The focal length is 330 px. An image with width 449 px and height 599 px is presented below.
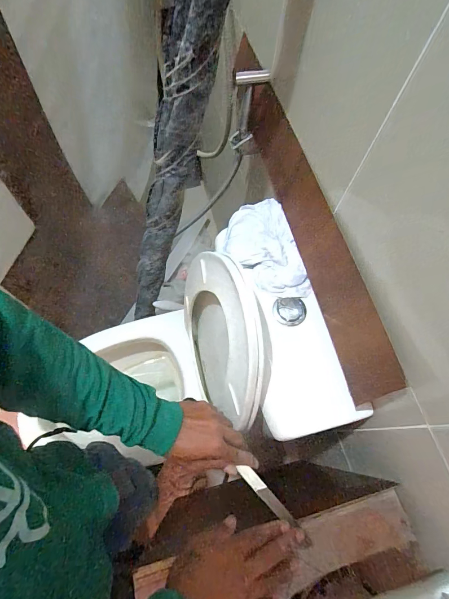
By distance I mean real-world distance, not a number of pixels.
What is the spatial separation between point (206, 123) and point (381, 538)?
3.039 ft

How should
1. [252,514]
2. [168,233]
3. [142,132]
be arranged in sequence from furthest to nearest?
[142,132], [168,233], [252,514]

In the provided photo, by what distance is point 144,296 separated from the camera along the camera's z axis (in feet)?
3.099

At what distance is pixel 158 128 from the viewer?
492 mm

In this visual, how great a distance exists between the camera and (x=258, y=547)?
0.410 meters

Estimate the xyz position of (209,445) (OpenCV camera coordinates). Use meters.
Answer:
(-0.020, 0.198, 0.442)

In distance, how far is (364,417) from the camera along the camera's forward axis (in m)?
0.477

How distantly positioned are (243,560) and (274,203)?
539 millimetres

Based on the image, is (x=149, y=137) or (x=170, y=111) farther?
(x=149, y=137)

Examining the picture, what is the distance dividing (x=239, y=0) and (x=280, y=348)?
61.9cm

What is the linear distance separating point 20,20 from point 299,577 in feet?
3.906

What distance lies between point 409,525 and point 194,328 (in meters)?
0.572

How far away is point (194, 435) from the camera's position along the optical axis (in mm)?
444

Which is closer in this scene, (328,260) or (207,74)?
(207,74)

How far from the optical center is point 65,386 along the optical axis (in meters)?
0.344

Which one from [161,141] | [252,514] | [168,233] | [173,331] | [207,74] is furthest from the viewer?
[173,331]

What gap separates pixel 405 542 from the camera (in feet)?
1.479

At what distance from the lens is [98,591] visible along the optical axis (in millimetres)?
332

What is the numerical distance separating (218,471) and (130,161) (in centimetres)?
93.7

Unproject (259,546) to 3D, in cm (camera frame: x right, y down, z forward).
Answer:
(4.4, 31.2, 41.1)

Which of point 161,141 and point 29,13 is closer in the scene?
point 161,141

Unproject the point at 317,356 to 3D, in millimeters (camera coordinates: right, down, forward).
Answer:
(149, 92, 523)

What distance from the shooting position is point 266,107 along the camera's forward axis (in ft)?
1.981
